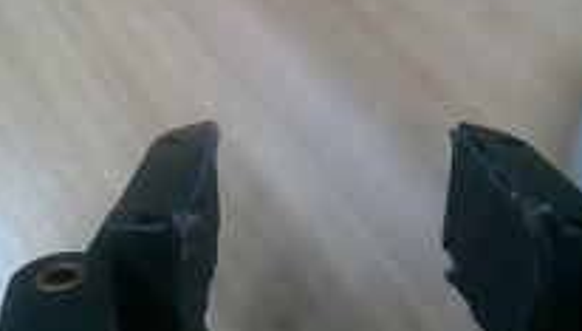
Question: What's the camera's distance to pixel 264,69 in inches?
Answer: 6.0

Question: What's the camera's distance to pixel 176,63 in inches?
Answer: 6.0

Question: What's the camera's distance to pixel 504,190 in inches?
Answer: 3.2

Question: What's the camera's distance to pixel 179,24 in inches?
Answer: 6.2

